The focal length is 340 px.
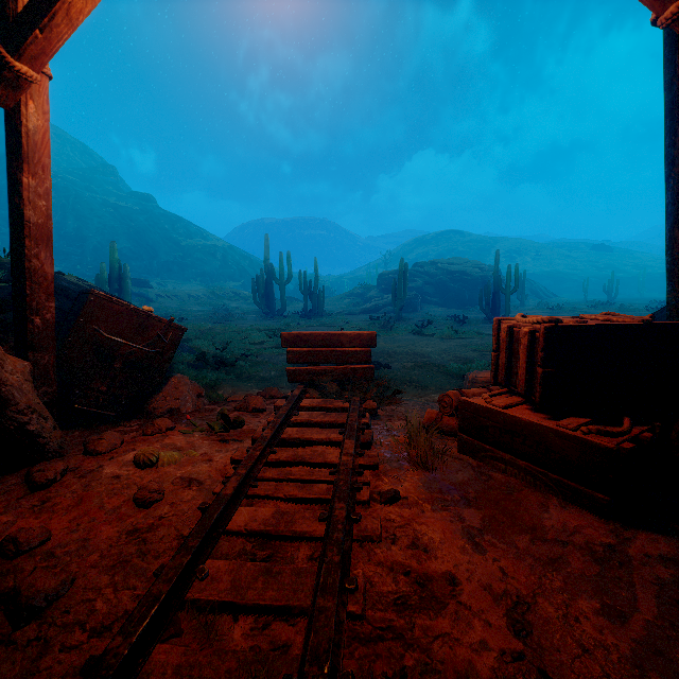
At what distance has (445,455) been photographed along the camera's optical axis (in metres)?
2.64

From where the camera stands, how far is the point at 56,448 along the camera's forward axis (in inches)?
107

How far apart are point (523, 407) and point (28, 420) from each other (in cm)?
370

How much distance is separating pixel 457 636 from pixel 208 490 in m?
1.67

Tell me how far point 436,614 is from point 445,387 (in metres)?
4.95

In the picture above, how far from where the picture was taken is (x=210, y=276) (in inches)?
1950

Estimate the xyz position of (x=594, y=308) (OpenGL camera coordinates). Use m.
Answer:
(21.17, 2.60, -28.17)

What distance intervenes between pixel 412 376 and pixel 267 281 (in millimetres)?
18156

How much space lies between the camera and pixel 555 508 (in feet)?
6.72

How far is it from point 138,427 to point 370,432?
2.45 metres

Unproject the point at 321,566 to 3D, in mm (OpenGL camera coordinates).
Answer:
(-85, -1094, -1640)

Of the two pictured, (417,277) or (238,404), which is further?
(417,277)

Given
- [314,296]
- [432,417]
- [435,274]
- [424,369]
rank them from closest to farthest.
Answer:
[432,417], [424,369], [314,296], [435,274]

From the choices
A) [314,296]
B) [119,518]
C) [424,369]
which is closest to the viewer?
[119,518]

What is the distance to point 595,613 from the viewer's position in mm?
1426

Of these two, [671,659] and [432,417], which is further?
[432,417]

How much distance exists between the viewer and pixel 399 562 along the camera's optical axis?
5.57 feet

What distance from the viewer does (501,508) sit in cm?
209

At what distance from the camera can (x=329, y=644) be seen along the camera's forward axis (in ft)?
3.97

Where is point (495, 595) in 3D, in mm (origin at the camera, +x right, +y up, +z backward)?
(709, -1162, -1539)

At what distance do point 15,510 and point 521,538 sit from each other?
2.85 metres

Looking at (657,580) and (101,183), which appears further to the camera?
(101,183)

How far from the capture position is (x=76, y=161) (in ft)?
224
